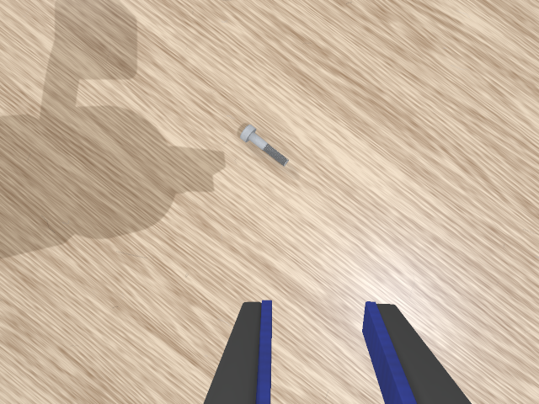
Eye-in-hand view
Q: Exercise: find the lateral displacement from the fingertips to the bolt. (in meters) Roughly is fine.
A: left 0.02 meters
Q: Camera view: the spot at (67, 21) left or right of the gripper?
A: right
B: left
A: B
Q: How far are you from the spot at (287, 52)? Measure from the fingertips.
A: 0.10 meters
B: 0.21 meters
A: B
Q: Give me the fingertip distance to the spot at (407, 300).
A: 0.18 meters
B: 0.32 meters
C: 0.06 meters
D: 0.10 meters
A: A
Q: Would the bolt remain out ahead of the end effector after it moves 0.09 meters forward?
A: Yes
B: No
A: A
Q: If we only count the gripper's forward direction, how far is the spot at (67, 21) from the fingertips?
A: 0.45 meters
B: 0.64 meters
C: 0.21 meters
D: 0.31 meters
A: C
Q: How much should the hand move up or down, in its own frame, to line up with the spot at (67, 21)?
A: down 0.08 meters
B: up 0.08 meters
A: B
